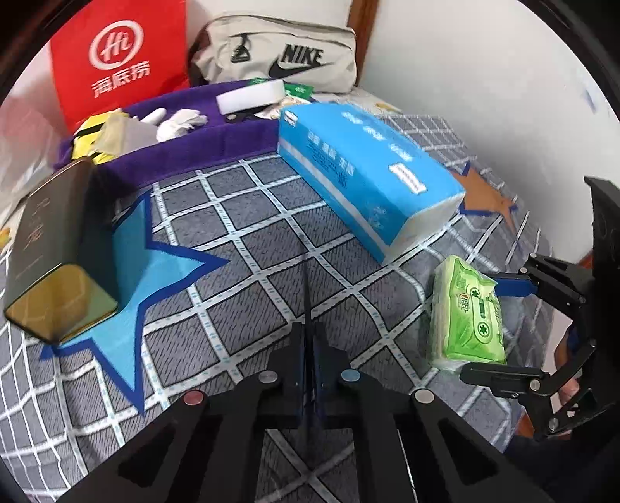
| distance the spot at pixel (223, 137) to the black strap at (307, 293) (centimeters) | 16 |
| depth at the black strap at (307, 293) (centimeters) | 14 |
| depth of the spot at pixel (213, 384) (centimeters) | 11 |
| lens-to-spot at pixel (157, 391) distance (centimeters) | 10 |
| the spot at pixel (211, 400) distance from lens (centimeters) | 7 |
